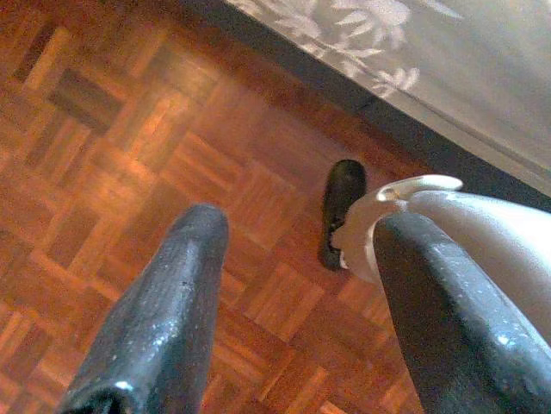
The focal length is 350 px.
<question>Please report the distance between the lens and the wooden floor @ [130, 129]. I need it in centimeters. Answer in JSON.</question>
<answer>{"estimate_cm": 66.5}</answer>
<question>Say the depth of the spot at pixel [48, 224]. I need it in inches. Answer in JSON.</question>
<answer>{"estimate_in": 26.8}</answer>
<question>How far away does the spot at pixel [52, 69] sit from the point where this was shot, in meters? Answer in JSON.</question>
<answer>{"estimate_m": 0.666}</answer>
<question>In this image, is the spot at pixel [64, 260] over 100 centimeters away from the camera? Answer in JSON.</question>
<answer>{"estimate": false}</answer>
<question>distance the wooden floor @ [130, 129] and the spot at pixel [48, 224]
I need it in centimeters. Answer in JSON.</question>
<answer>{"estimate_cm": 24.9}</answer>
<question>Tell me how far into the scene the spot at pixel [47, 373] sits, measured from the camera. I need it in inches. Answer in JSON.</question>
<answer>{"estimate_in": 27.3}</answer>
